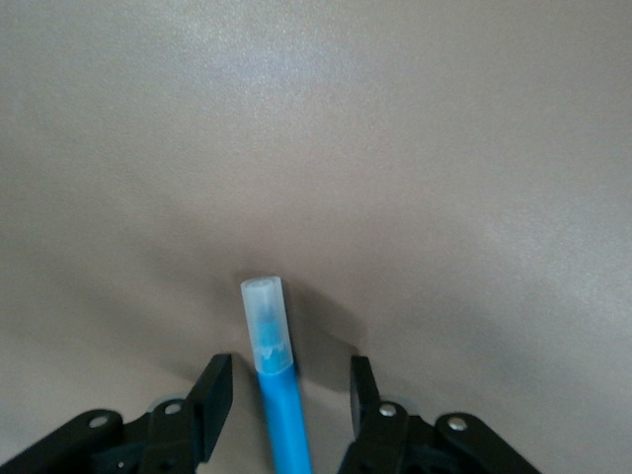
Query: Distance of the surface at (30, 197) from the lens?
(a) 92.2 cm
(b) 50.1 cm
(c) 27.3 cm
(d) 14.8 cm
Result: d
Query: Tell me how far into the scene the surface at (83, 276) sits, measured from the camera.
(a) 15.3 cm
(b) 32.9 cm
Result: a
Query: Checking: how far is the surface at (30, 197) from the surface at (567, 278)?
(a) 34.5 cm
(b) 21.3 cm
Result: b
